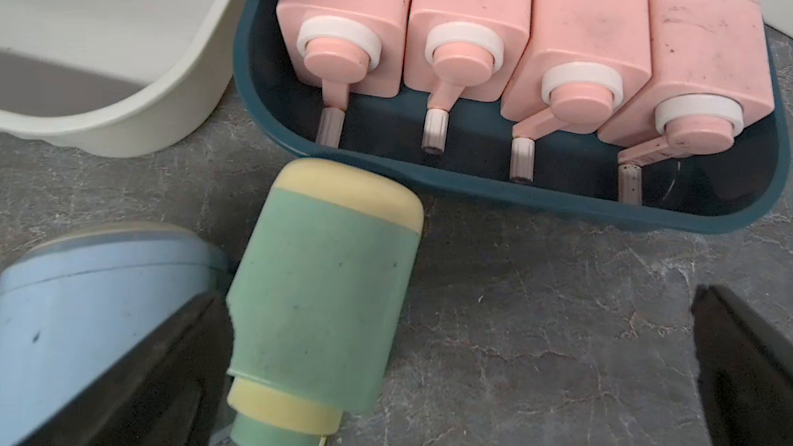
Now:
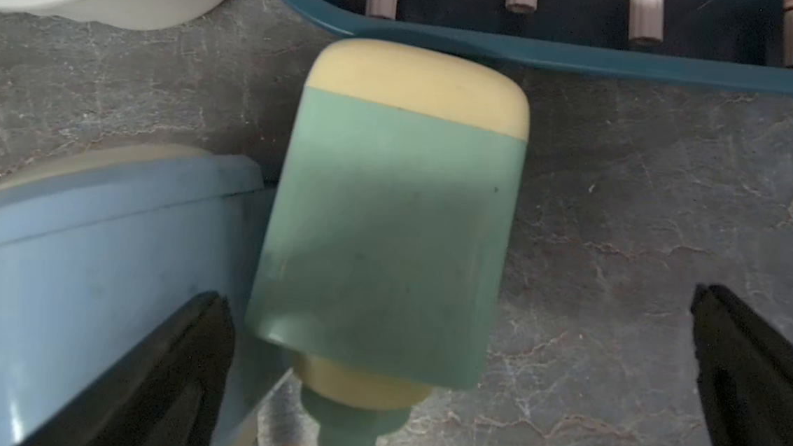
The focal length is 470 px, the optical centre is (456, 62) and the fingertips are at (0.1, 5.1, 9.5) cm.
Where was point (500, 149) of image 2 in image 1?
[402, 238]
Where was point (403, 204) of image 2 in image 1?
[330, 270]
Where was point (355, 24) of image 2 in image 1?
[310, 148]
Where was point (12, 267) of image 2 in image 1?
[73, 292]
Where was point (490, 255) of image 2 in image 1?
[387, 312]
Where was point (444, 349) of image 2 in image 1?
[347, 379]
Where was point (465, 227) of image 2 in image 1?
[370, 289]
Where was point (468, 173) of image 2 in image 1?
[377, 252]
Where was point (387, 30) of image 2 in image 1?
[333, 154]
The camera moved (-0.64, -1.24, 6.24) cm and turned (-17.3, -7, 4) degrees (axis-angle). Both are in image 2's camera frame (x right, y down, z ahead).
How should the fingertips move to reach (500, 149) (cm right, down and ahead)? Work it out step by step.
In image 1: (402, 238)
Lens distortion: small, but non-square pixels can throw off triangulation
Depth by eye ≈ 10.3 cm
Right of the camera = (x − centre x) × depth ÷ focal length = (500 − 456) × 10.3 ÷ 470 = 1.0 cm
Down from the camera = (y − centre y) × depth ÷ focal length = (149 − 62) × 10.3 ÷ 470 = 1.9 cm
Offset = (right, down, depth) − fingertips = (1.0, 1.9, 10.3) − (0.1, 5.1, 9.5) = (0.9, -3.2, 0.8) cm
Between the fingers? no
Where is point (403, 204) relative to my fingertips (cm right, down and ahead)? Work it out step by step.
In image 1: (330, 270)
Lens distortion: small, but non-square pixels can throw off triangulation
Depth by eye ≈ 10.0 cm
Right of the camera ≈ -1.1 cm
Down from the camera ≈ 2.8 cm
Offset = (right, down, depth) − fingertips = (-1.1, 2.8, 10.0) − (0.1, 5.1, 9.5) = (-1.2, -2.3, 0.5) cm
Between the fingers? no
